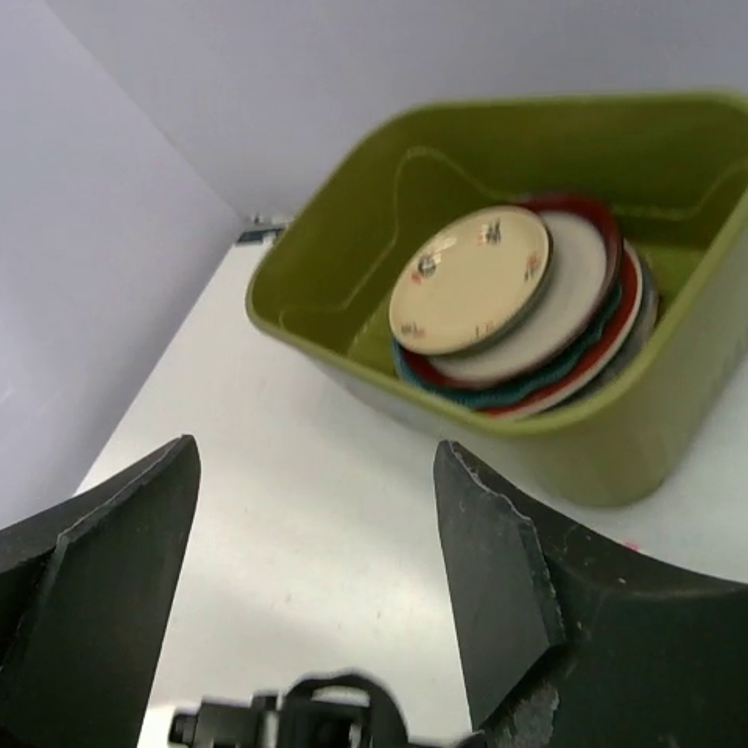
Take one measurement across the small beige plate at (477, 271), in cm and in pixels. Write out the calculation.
Physical span ≈ 15.3 cm
Edges: (401, 343), (539, 219)
Span in the image = √((539 - 401)² + (343 - 219)²) = 186 px
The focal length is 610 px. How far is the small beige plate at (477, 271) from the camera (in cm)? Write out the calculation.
Distance from the camera = focal length × physical span / span in the image = 610 × 15.3 / 186 = 50.2 cm
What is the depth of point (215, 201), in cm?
103.9
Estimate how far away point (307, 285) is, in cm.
61.8
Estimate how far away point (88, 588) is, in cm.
8.4
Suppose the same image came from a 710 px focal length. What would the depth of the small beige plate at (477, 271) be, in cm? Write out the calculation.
Distance from the camera = focal length × physical span / span in the image = 710 × 15.3 / 186 = 58.4 cm
